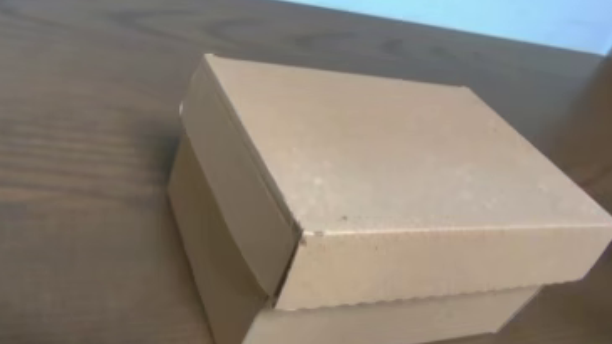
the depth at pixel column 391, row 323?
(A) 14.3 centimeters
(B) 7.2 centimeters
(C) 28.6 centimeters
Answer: C
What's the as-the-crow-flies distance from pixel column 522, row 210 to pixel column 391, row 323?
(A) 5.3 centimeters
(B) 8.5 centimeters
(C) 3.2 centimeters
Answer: B
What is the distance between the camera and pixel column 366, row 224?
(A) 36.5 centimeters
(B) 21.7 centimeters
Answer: B
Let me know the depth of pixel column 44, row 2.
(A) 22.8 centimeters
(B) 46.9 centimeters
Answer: B
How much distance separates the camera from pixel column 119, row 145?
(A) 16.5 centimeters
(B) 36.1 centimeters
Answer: B
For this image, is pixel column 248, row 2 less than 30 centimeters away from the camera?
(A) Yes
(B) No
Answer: B
